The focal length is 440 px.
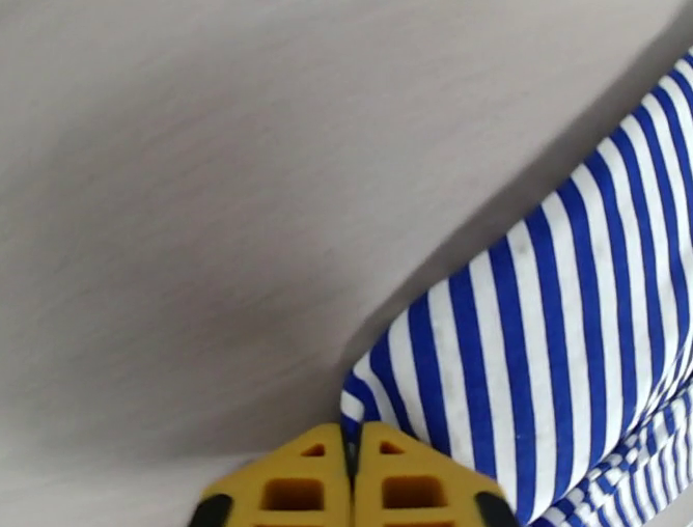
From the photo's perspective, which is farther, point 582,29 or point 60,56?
point 582,29

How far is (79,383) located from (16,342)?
1.8 cm

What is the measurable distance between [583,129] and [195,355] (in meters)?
0.102

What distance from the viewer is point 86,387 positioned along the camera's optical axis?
81 mm

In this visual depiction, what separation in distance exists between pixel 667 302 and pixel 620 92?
56 millimetres

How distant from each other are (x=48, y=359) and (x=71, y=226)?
0.032 metres

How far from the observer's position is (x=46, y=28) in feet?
0.196

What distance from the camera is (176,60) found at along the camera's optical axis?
2.70 inches

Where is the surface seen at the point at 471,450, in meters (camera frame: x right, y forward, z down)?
(0.028, 0.088, 0.042)

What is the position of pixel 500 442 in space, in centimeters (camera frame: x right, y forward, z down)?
(3.5, 8.9, 4.1)

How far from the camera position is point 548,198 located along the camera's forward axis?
0.286 feet

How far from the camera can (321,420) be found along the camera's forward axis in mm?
94

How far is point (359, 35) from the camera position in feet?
0.244

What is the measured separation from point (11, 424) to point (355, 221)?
101 millimetres

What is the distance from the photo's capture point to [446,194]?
86 mm

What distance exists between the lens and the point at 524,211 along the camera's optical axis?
0.091m

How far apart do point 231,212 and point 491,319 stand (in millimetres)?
56

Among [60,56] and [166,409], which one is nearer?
[60,56]

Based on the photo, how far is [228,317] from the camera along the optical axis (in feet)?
0.274

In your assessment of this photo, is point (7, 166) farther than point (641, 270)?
No

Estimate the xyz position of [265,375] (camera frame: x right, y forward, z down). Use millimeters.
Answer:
(-17, 88, 23)
